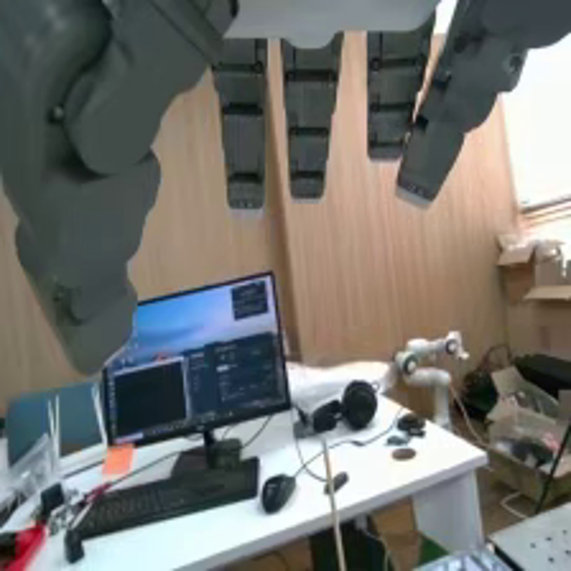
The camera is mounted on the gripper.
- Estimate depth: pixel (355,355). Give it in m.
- around 2.75 metres
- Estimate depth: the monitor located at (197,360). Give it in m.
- around 1.06 metres
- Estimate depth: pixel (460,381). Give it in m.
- around 3.01 metres
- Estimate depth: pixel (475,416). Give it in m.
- around 2.89 metres
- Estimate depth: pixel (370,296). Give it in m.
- around 2.80 metres
